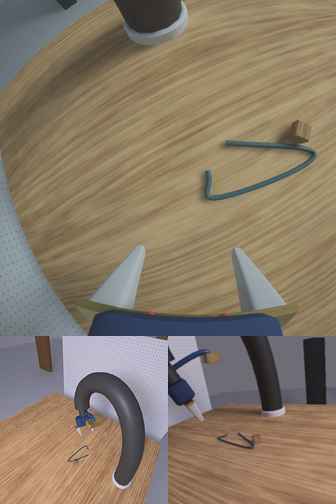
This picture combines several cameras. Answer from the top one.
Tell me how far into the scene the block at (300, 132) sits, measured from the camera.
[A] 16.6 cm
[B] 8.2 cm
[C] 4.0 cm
A
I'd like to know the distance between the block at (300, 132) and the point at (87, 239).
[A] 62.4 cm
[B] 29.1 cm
B
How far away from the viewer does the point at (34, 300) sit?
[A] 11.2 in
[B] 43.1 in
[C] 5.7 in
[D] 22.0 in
A
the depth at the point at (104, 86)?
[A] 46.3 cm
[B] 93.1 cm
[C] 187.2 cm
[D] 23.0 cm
D
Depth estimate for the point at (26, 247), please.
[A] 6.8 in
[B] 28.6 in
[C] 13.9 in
C
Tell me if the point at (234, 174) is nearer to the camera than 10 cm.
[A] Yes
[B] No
B
